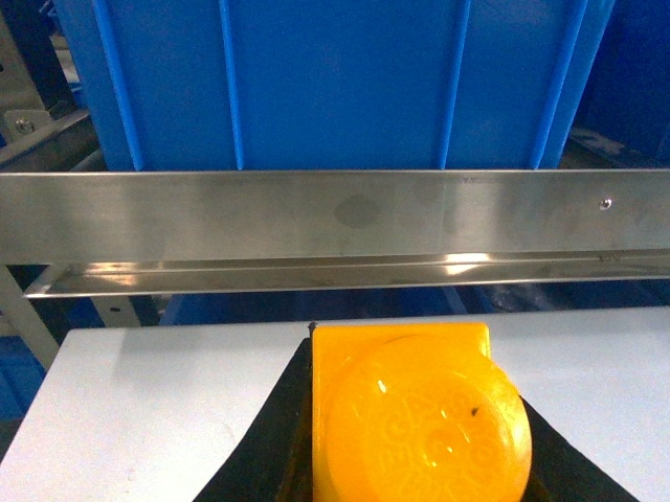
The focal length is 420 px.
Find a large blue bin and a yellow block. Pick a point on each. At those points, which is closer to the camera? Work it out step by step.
Large blue bin: at (335, 83), depth ≈ 25.7 cm
Yellow block: at (419, 418), depth ≈ 6.1 cm
Comparison: 6.1 < 25.7
Closer: yellow block
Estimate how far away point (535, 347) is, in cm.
40.6
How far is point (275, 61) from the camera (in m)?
0.25
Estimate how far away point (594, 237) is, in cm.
32.8
